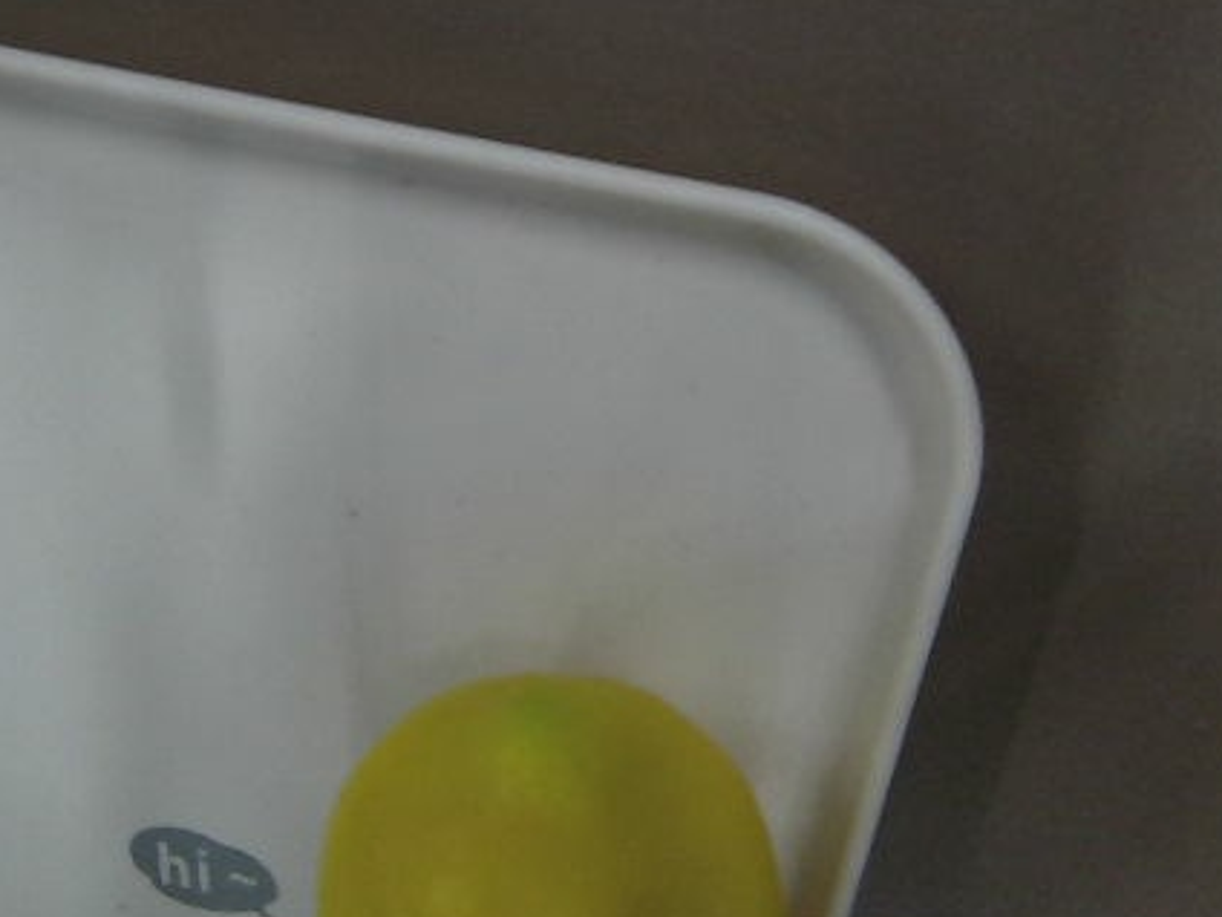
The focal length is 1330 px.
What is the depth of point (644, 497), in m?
0.196
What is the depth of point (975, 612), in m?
0.190
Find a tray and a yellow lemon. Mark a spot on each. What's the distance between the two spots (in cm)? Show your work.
Tray: pixel (174, 425), depth ≈ 21.5 cm
Yellow lemon: pixel (543, 840), depth ≈ 15.8 cm
Difference in the image plane ≈ 7.1 cm
Depth difference = 21.5 − 15.8 = 5.7 cm
Straight-line distance = √(difference in the image plane² + depth difference²) = √(7.1² + 5.7²) = 9.1 cm
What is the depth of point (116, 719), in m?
0.234
